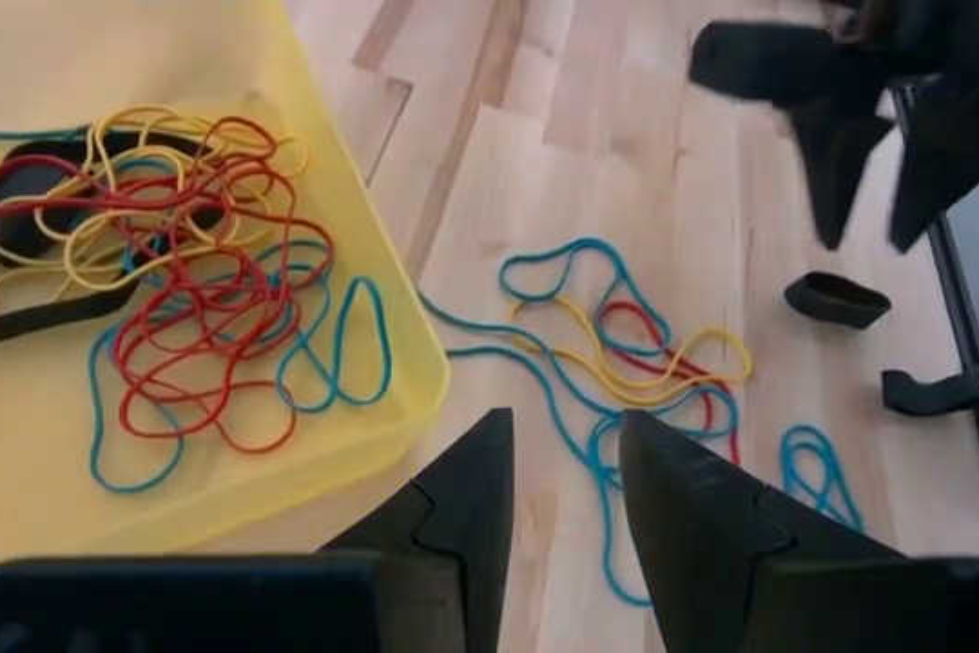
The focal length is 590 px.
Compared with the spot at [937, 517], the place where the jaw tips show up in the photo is higher.
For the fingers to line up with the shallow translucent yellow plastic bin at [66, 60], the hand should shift 26.2 cm left.
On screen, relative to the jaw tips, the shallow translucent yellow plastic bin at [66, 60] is higher.
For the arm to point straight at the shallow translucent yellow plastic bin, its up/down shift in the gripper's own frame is 8.7 cm up.
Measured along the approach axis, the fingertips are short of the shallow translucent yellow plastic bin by 25.8 cm.
